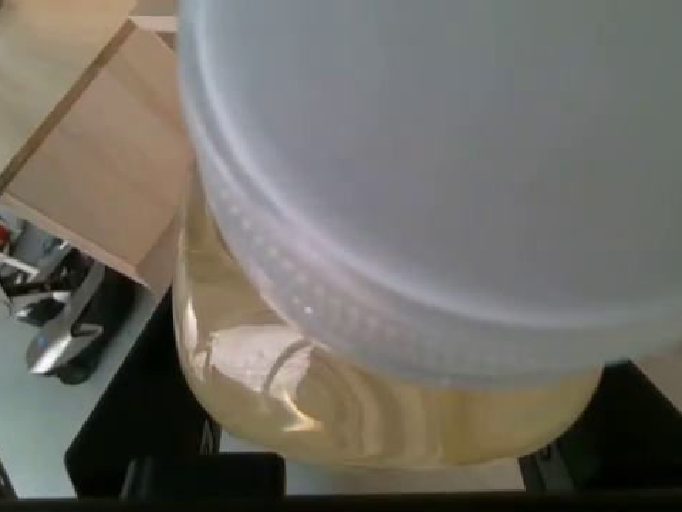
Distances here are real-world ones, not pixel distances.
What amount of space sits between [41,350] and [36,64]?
1.259 metres

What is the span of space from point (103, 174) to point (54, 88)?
0.139 meters

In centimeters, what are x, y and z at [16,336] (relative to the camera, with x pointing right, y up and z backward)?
(-166.5, -41.3, -225.1)

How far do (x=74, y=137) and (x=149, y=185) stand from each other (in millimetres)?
138

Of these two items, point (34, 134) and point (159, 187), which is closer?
point (34, 134)

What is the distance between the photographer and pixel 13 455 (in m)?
1.800

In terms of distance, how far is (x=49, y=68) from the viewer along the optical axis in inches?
28.25

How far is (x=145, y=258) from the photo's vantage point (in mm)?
779

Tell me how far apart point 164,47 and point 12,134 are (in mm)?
261

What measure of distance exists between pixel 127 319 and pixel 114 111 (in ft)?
4.477

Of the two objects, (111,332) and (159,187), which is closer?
(159,187)

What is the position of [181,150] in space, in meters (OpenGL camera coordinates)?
(-0.271, 0.179, -0.765)

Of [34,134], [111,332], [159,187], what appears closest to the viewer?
[34,134]

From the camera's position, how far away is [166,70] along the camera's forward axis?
2.288ft

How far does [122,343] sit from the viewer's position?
176.9cm

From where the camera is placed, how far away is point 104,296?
1.736 metres

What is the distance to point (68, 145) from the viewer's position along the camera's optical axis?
64.9 cm

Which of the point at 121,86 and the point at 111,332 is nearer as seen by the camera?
the point at 121,86

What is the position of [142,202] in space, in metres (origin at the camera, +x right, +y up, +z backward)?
(-0.333, 0.090, -0.755)

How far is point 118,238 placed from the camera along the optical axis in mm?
753

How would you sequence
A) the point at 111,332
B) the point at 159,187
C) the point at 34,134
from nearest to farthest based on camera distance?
the point at 34,134 < the point at 159,187 < the point at 111,332

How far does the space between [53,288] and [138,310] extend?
0.345m

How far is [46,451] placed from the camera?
5.667 feet
